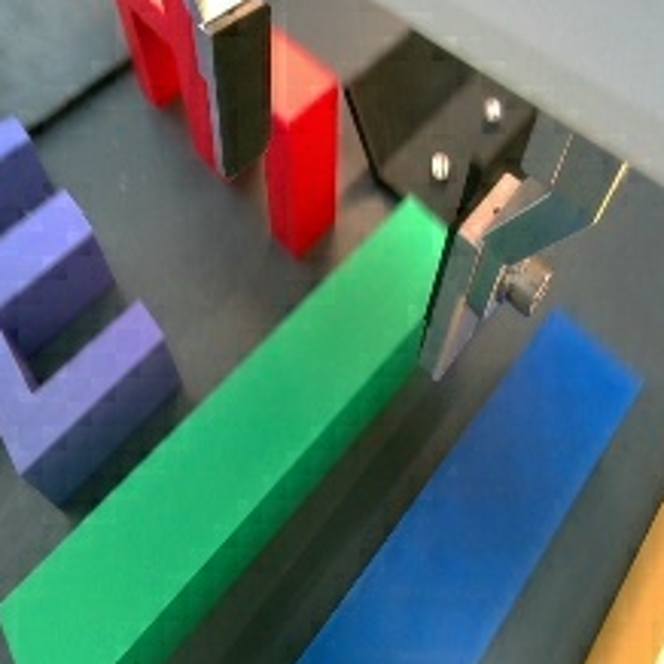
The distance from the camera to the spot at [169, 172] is 27.9cm.
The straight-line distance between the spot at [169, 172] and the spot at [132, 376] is 12.3cm.
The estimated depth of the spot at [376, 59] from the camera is 26.2cm.
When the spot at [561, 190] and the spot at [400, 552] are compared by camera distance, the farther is the spot at [400, 552].
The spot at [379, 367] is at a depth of 18.6cm.
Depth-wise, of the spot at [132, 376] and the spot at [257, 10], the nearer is the spot at [257, 10].
